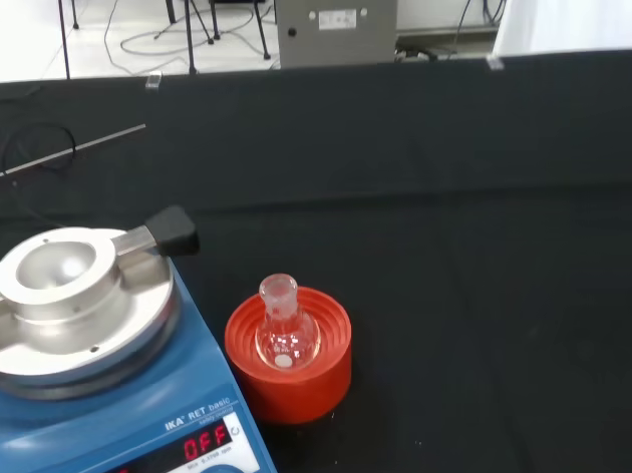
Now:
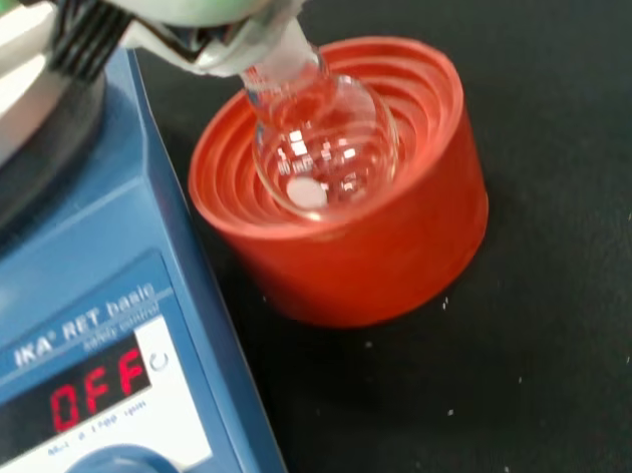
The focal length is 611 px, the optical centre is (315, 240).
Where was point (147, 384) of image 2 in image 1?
[230, 440]
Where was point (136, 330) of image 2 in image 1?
[223, 417]
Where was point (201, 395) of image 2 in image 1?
[254, 445]
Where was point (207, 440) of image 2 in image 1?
[257, 463]
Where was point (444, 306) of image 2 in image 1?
[332, 416]
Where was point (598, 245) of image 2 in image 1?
[394, 395]
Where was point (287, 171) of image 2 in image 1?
[278, 351]
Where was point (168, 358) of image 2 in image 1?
[239, 429]
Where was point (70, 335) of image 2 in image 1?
[192, 417]
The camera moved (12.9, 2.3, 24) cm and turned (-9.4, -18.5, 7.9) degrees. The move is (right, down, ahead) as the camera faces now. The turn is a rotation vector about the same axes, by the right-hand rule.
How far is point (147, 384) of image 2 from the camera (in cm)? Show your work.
In image 1: (230, 440)
Lens distortion: small
Without the rotation = (230, 440) rotated by (9.4, 18.5, -7.9) degrees = (449, 331)
Shift in x = 449 - 147 = 302 px
Pixels from centre = 449 - 315 = 134 px
Depth = (focal length * move right - pixels from centre * move ahead) / shift = (611 * 12.9 - 134 * 24) / 302 = (7881.9 - 3216) / 302 = 4665.9 / 302 = 15.4 cm
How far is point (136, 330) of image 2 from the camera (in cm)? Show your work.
In image 1: (223, 417)
Lens distortion: small
Without the rotation = (223, 417) rotated by (9.4, 18.5, -7.9) degrees = (440, 310)
Shift in x = 440 - 136 = 304 px
Pixels from centre = 440 - 315 = 125 px
Depth = (focal length * move right - pixels from centre * move ahead) / shift = (611 * 12.9 - 125 * 24) / 304 = (7881.9 - 3000) / 304 = 4881.9 / 304 = 16.1 cm
